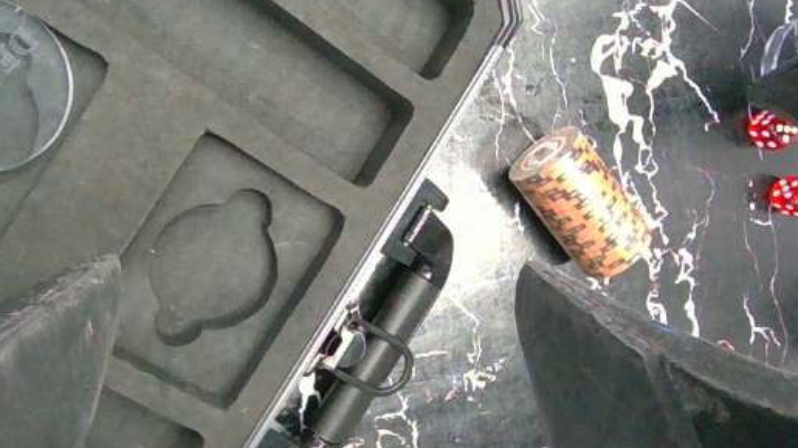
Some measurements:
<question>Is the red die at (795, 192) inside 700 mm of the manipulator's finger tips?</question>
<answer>yes</answer>
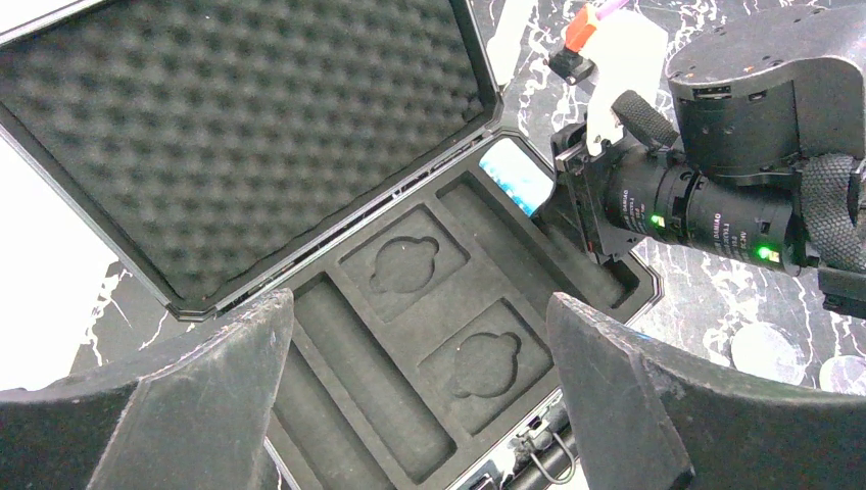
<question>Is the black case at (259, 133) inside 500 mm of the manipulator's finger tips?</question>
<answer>yes</answer>
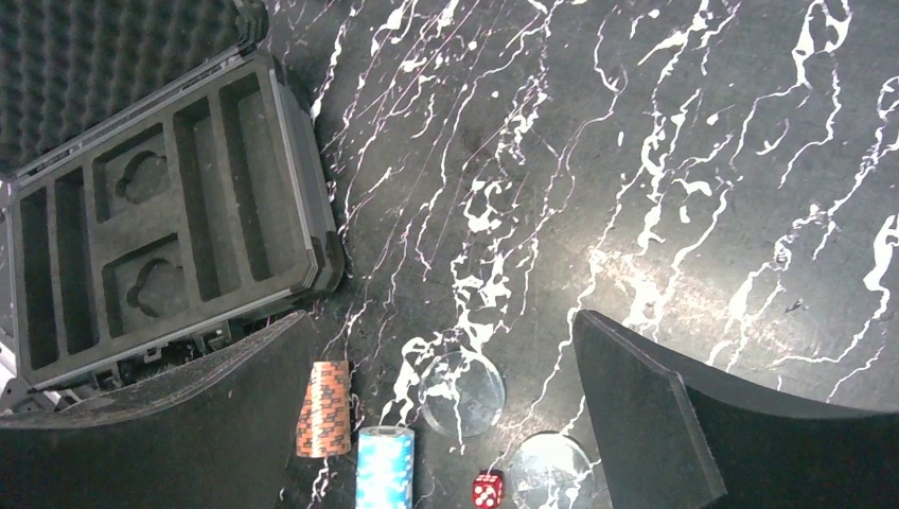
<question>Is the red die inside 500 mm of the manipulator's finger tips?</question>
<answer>yes</answer>
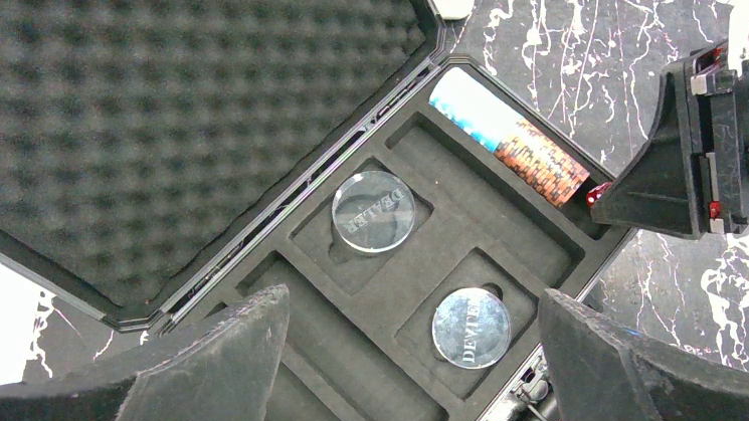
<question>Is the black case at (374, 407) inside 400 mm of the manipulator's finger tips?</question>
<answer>yes</answer>
